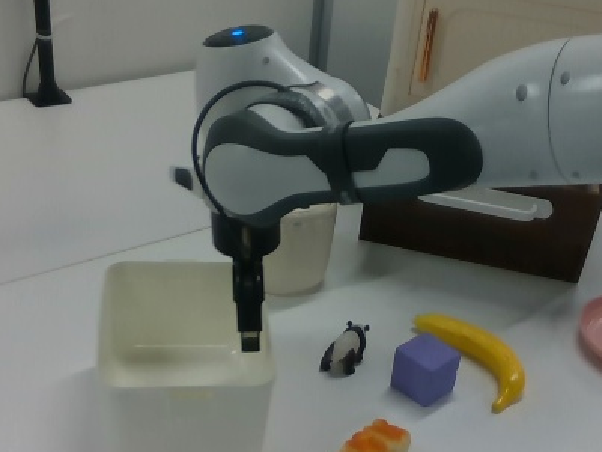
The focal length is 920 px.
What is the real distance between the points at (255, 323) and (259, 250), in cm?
7.8
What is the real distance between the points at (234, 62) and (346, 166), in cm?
18.8
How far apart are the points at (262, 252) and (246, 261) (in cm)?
2.0
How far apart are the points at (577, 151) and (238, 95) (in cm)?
33.3
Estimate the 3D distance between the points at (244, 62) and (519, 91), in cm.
27.9
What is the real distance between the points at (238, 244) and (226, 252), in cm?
1.9
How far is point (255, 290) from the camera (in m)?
0.95
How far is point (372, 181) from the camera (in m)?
0.72
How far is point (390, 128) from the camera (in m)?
0.70
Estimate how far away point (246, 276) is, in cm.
96.8
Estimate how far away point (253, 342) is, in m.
1.00
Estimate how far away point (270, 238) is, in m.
0.96
